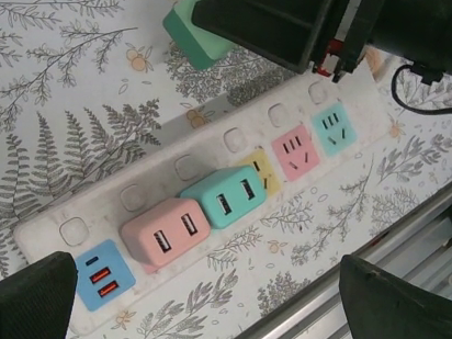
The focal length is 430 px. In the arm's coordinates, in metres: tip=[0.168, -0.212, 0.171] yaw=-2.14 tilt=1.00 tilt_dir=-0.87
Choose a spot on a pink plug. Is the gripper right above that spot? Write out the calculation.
Pink plug: pixel (166, 232)
Where the gripper would land: (133, 251)
Gap right in the image ~ 0.015 m
Gap up in the image ~ 0.012 m
Image right, in the arm's axes = (cos(yaw), sin(yaw)) = (cos(-2.14), sin(-2.14)) = (-0.539, -0.842)
Image up, in the arm's axes = (-sin(yaw), cos(yaw)) = (0.842, -0.539)
Move = gap right * image right + gap up * image up = 0.015 * (-0.539, -0.842) + 0.012 * (0.842, -0.539) = (0.002, -0.019) m
Goal = tip + move = (0.168, -0.212) + (0.002, -0.019) = (0.170, -0.231) m
Distance to move = sqrt(0.002**2 + (-0.019)**2) = 0.019 m
Lined up (within 0.02 m)? 0.019 < 0.02, so yes
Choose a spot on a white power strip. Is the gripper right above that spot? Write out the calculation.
White power strip: pixel (90, 218)
Where the gripper would land: (133, 251)
Gap right in the image ~ -0.018 m
Gap up in the image ~ 0.019 m
Image right, in the arm's axes = (cos(yaw), sin(yaw)) = (cos(-2.14), sin(-2.14)) = (-0.539, -0.842)
Image up, in the arm's axes = (-sin(yaw), cos(yaw)) = (0.842, -0.539)
Move = gap right * image right + gap up * image up = -0.018 * (-0.539, -0.842) + 0.019 * (0.842, -0.539) = (0.026, 0.005) m
Goal = tip + move = (0.168, -0.212) + (0.026, 0.005) = (0.194, -0.207) m
Distance to move = sqrt(0.026**2 + 0.005**2) = 0.026 m
Lined up (within 0.02 m)? 0.026 >= 0.02, so no
